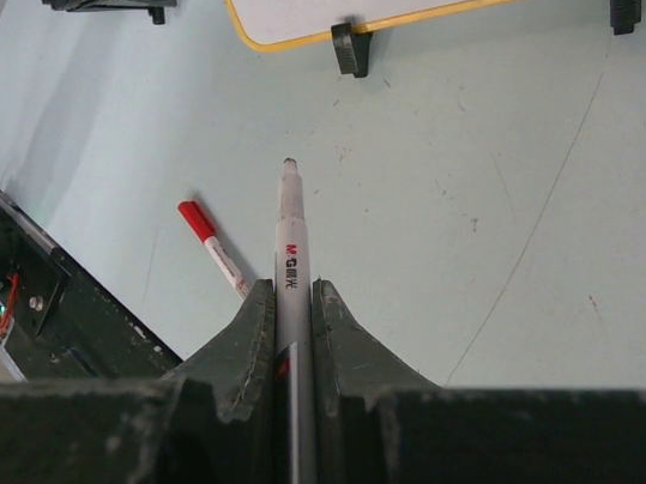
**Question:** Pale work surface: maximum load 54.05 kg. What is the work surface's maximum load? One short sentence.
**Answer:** The work surface's maximum load is 54.05 kg.

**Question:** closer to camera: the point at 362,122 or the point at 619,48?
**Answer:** The point at 362,122 and the point at 619,48 differ in depth, and the closer of them is the point at 619,48.

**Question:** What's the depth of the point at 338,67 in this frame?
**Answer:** The point at 338,67 lies at roughly 0.353 m from the camera.

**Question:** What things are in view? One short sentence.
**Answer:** Two markers, a dark gripper, a yellow-edged white board and some black clip-like parts are in view on a pale, scuffed surface.

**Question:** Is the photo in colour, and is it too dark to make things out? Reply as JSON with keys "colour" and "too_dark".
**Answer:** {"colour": true, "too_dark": false}

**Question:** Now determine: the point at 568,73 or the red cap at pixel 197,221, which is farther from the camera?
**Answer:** Between the point at 568,73 and the red cap at pixel 197,221, the one lying at greater depth is the red cap at pixel 197,221.

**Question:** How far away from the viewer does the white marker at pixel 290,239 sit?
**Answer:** Relative to the camera, the white marker at pixel 290,239 sits at a depth of 0.139 m.

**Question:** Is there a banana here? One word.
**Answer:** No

